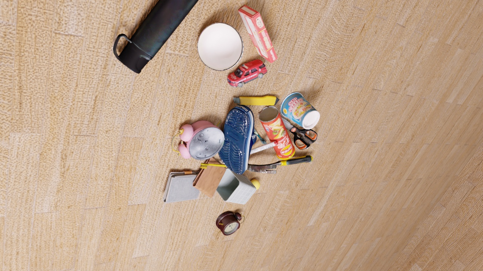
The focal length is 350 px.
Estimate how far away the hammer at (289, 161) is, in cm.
126.7
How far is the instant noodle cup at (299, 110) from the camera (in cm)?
115.2
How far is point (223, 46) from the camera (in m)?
0.85
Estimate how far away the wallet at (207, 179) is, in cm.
114.5
